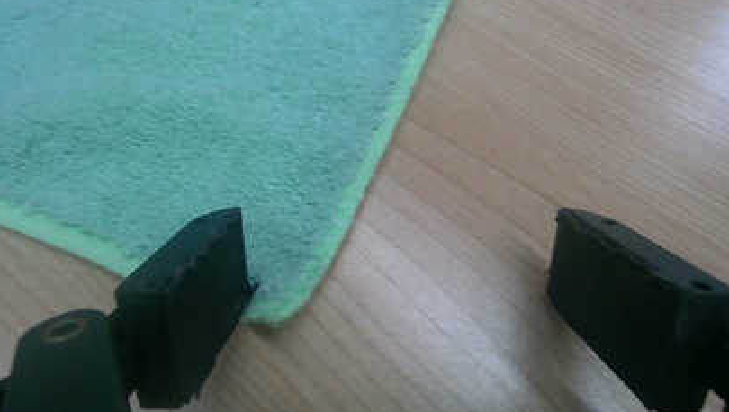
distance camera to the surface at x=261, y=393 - 3.7 inches
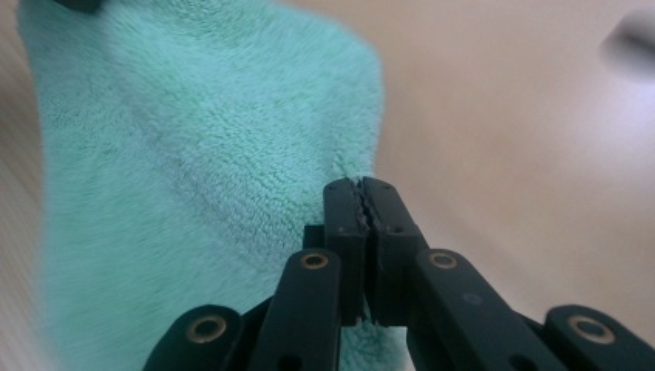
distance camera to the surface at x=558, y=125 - 9.1 inches
